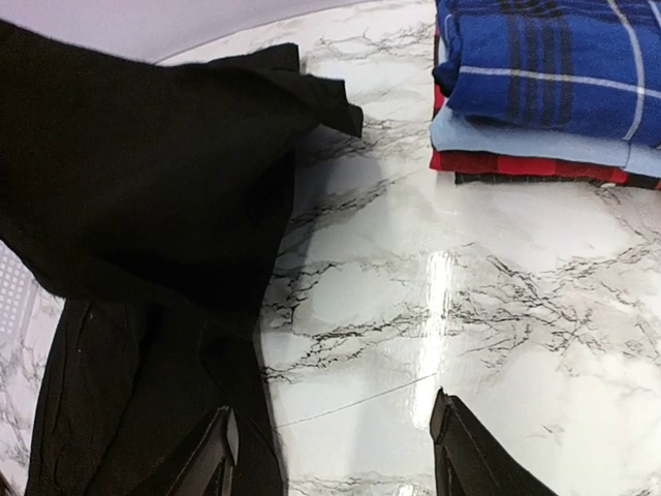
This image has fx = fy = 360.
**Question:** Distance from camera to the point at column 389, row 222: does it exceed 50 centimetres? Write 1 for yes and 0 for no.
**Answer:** 0

